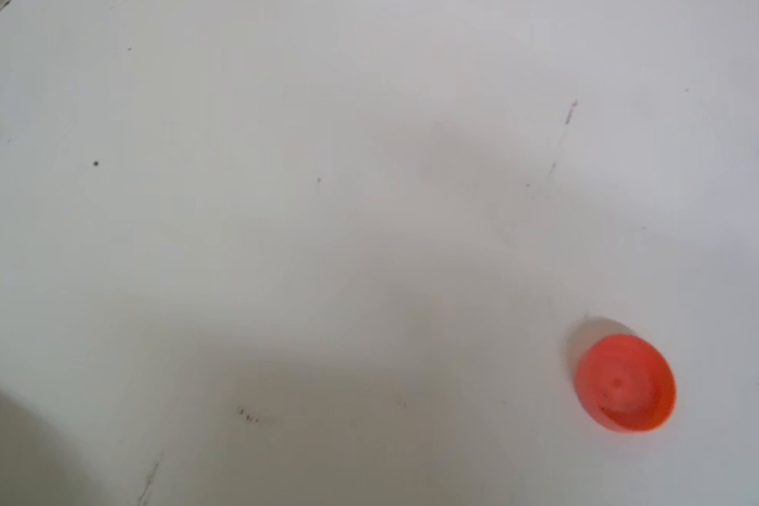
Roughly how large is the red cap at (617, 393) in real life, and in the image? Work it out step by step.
Actual size ≈ 2.9 cm
Opposite edges: (593, 418), (659, 353)
Size in pixels = √((659 - 593)² + (418 - 353)²) = 93 px
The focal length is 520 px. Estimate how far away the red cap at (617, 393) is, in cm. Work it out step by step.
Depth = focal length · actual size / size in pixels = 520 · 2.9 / 93 = 16.2 cm
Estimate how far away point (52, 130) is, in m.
0.194
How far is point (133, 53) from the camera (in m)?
0.209
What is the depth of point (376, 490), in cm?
14.5
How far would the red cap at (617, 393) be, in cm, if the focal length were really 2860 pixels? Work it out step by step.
Depth = focal length · actual size / size in pixels = 2860 · 2.9 / 93 = 89.2 cm
